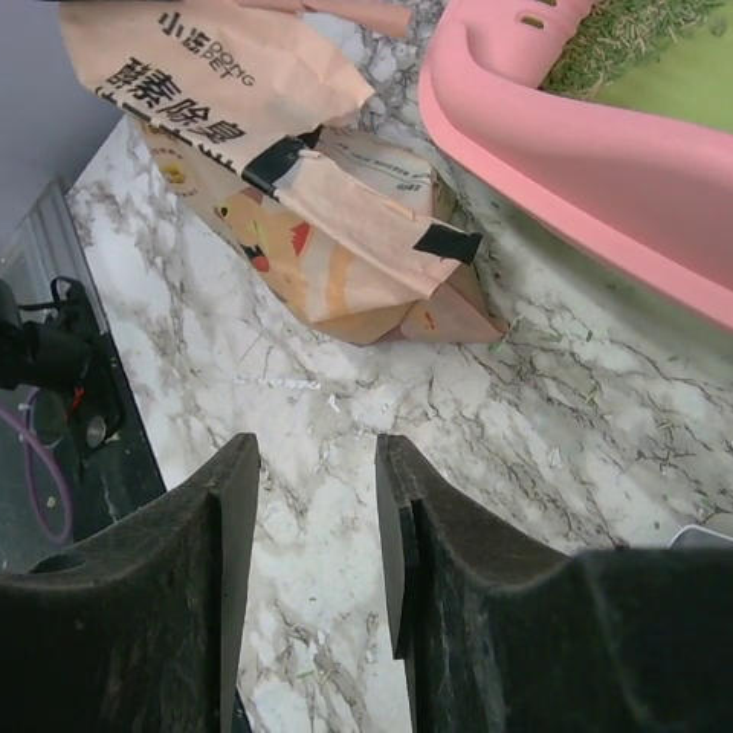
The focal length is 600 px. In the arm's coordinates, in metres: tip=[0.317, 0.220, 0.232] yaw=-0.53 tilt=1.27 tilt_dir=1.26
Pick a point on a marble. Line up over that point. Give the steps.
Marble: at (605, 428)
Going straight down, the gripper lands at: (560, 506)
Gap right in the picture: about 0.029 m
Gap up in the picture: about 0.038 m
Picture right, in the arm's axes = (cos(yaw), sin(yaw)) = (cos(-0.53), sin(-0.53)) = (0.863, -0.506)
Picture up, in the arm's axes = (-sin(yaw), cos(yaw)) = (0.506, 0.863)
Move = gap right * picture right + gap up * picture up = 0.029 * (0.863, -0.506) + 0.038 * (0.506, 0.863) = (0.044, 0.018) m
Goal = tip + move = (0.317, 0.220) + (0.044, 0.018) = (0.361, 0.238) m
Length of the move = sqrt(0.044^2 + 0.018^2) = 0.048 m
Lined up already (within 0.02 m)? 0.048 >= 0.02, so no
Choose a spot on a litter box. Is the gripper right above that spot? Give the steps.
Litter box: at (710, 214)
Going straight down, the gripper lands at: (560, 506)
Gap right in the picture: about 0.093 m
Gap up in the picture: about 0.077 m
Picture right, in the arm's axes = (cos(yaw), sin(yaw)) = (cos(-0.53), sin(-0.53)) = (0.863, -0.506)
Picture up, in the arm's axes = (-sin(yaw), cos(yaw)) = (0.506, 0.863)
Move = gap right * picture right + gap up * picture up = 0.093 * (0.863, -0.506) + 0.077 * (0.506, 0.863) = (0.119, 0.019) m
Goal = tip + move = (0.317, 0.220) + (0.119, 0.019) = (0.436, 0.239) m
Length of the move = sqrt(0.119^2 + 0.019^2) = 0.121 m
Lined up (within 0.02 m)? 0.121 >= 0.02, so no
